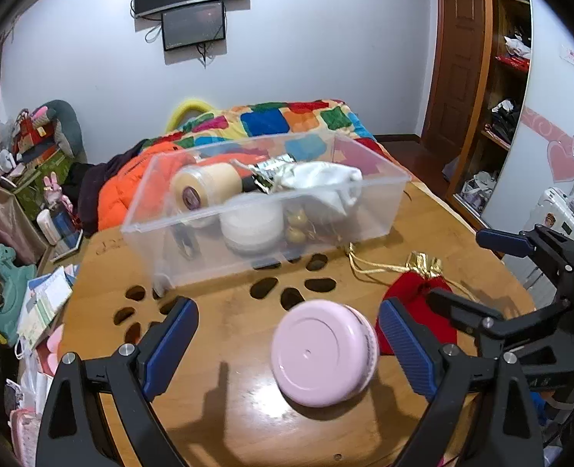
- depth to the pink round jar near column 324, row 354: 4.2in
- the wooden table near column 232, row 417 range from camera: 4.6in
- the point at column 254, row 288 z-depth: 7.9in
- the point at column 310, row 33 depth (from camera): 48.8in
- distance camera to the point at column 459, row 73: 50.0in
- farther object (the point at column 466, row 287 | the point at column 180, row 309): the point at column 466, row 287
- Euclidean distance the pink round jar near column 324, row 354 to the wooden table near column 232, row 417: 3.2in
